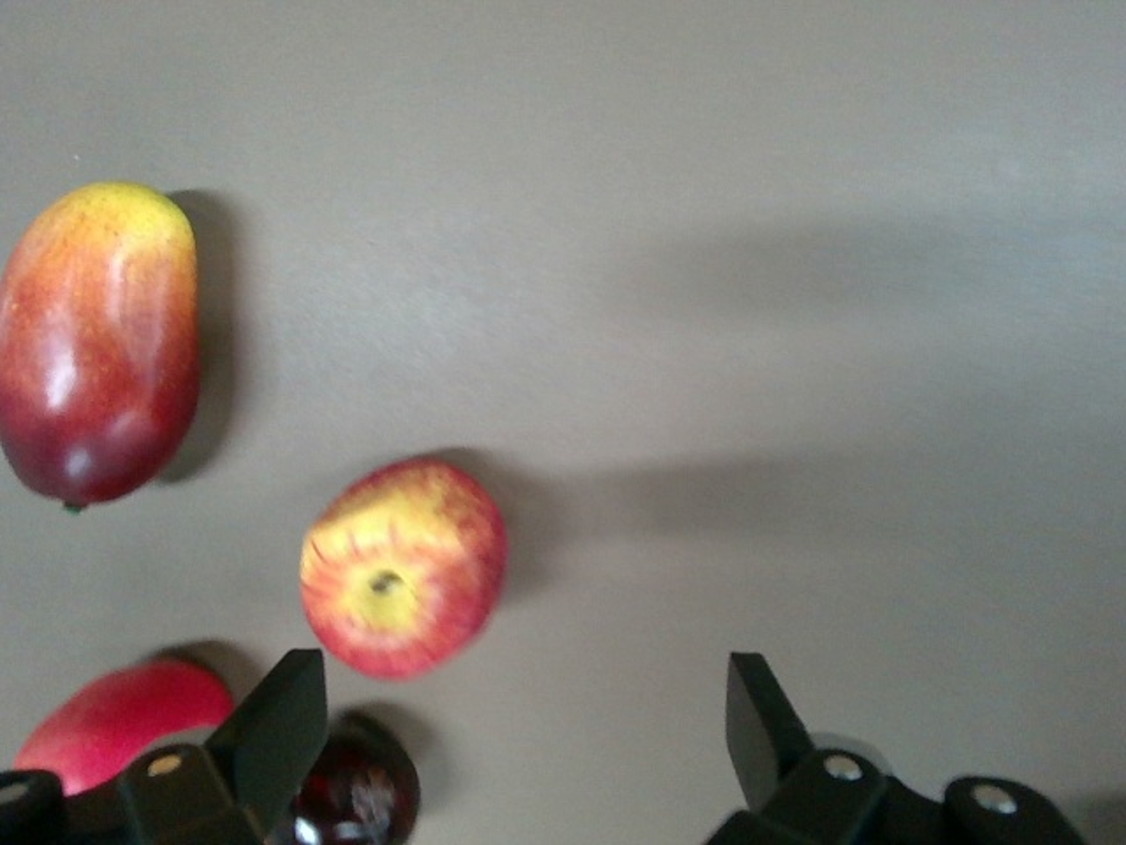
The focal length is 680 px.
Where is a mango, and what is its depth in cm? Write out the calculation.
Pixel: (97, 338)
Endpoints: (101, 183), (101, 502)
Apparent size = 502 - 183 = 319 px
Physical size ≈ 11.3 cm
Distance from the camera = focal length × physical size / apparent size = 680 × 11.3 / 319 = 24.1 cm
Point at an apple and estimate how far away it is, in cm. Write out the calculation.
Pixel: (403, 569)
Endpoints: (336, 499), (475, 637)
Apparent size = √((475 - 336)² + (637 - 499)²) = 196 px
Physical size ≈ 6.7 cm
Distance from the camera = focal length × physical size / apparent size = 680 × 6.7 / 196 = 23.2 cm
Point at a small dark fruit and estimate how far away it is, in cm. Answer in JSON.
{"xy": [356, 784], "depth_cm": 26.0}
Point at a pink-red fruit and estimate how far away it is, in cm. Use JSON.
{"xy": [118, 722], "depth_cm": 25.4}
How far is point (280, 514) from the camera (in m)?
0.29
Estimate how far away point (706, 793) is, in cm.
29.5
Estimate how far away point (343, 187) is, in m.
0.26
